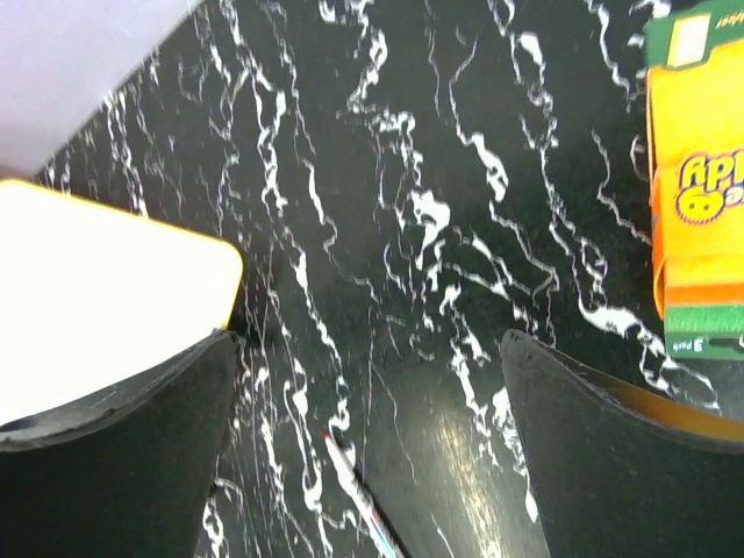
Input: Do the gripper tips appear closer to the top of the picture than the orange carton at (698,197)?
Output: No.
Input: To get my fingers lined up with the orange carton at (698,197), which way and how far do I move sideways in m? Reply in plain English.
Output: The left/right displacement of the orange carton at (698,197) relative to the tool tip is 0.142 meters right.
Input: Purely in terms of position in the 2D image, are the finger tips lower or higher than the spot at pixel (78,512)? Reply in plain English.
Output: In the 2D image, the finger tips appear higher than the spot at pixel (78,512).
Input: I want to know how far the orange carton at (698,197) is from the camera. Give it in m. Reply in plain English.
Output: The distance from the camera to the orange carton at (698,197) is 0.196 meters.
